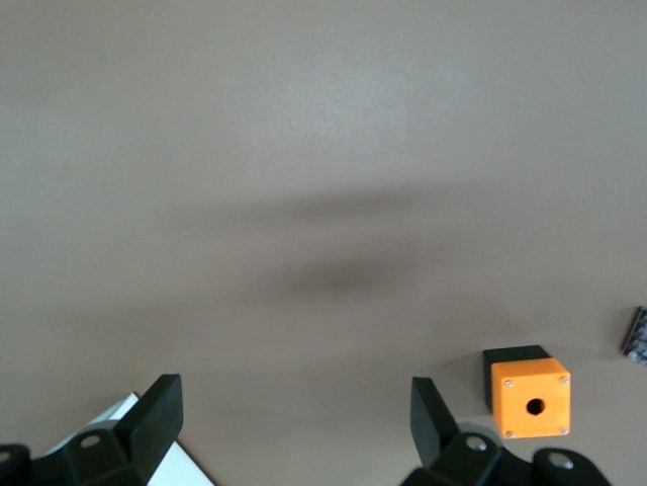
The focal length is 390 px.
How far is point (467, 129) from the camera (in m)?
0.42
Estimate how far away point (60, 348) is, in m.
0.52
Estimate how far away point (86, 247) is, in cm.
47.7
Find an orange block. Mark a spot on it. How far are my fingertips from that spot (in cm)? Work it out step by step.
Where the fingertips would meet: at (300, 387), depth ≈ 16.4 cm
Orange block: at (531, 389), depth ≈ 42.1 cm
Ahead = object depth − fingertip depth = 42.1 − 16.4 = 25.7 cm
Right of the fingertips ≈ 23.3 cm
Down from the fingertips ≈ 9.7 cm
Distance = √(ahead² + right² + down²) = √(25.7² + 23.3² + 9.7²) = 36.0 cm
